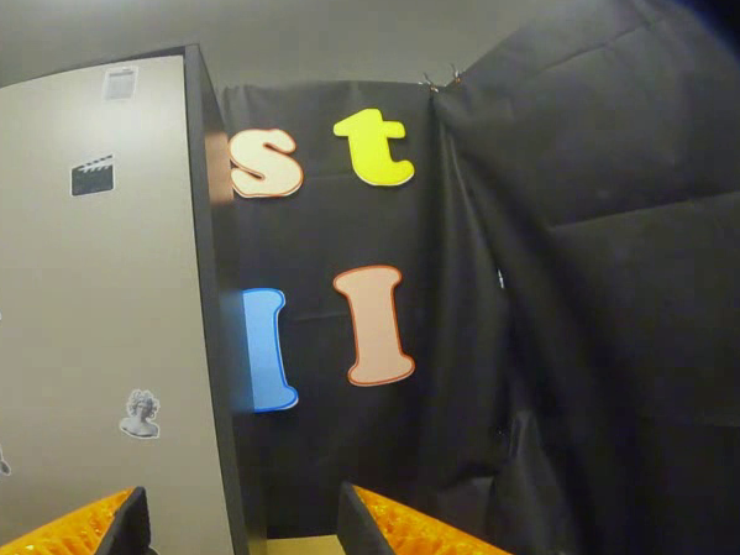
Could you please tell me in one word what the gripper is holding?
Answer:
Nothing
Checking: how far is the door at pixel x=67, y=367 from my camera right now? Roughly is fine.
Answer:
27 cm
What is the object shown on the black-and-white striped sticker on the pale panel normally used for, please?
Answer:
Marking takes when filming
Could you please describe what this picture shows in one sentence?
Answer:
A gripper with orange fingers faces a pale panel with stickers on it, beside black fabric on which colourful letter shapes are displayed.
